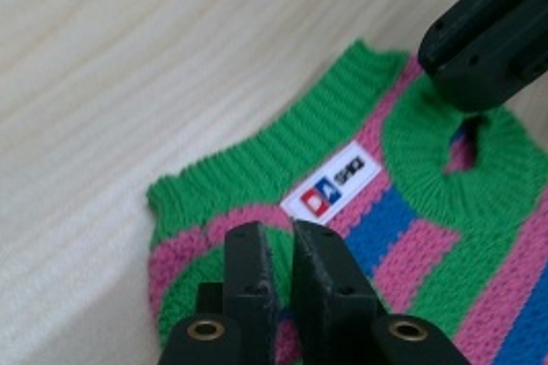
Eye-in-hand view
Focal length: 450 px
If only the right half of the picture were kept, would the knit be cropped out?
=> no
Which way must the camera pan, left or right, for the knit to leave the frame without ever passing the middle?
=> left
